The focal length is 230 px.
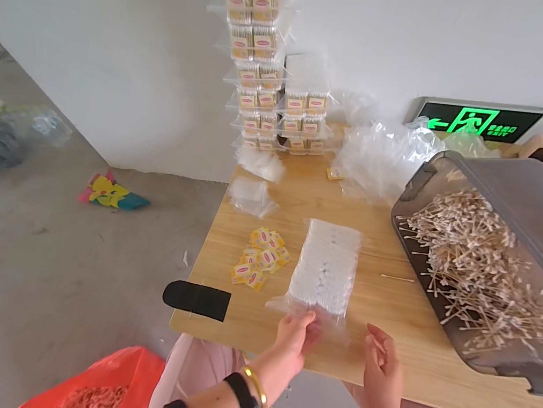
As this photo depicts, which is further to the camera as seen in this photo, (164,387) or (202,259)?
(202,259)

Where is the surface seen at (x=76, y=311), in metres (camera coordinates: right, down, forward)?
(-0.884, 0.489, 1.067)

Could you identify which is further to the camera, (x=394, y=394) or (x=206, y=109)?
(x=206, y=109)

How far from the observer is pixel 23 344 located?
38.31 inches

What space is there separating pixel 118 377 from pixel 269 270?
582mm

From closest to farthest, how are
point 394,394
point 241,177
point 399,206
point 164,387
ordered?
point 394,394 < point 164,387 < point 399,206 < point 241,177

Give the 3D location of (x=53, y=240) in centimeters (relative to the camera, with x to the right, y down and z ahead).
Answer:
(-110.0, 18.4, 118.4)

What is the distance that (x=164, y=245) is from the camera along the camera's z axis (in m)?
1.171

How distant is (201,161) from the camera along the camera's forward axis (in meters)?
1.488

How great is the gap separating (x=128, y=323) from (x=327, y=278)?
94.2 cm

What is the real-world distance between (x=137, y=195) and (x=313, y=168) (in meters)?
1.077

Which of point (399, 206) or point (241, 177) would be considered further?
point (241, 177)

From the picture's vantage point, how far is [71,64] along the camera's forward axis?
42.51 inches

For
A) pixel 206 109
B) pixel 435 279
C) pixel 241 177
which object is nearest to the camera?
pixel 435 279

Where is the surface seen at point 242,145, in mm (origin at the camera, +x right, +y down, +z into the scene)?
(-95, -194, 779)

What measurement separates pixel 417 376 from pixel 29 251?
5.538 ft

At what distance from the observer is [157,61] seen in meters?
1.260

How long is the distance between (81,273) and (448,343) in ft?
4.618

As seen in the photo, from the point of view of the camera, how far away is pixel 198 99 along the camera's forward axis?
4.493ft

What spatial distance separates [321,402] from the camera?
83.3cm

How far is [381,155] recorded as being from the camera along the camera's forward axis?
656 mm

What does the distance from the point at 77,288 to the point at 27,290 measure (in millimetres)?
193

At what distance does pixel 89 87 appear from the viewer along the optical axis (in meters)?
1.161
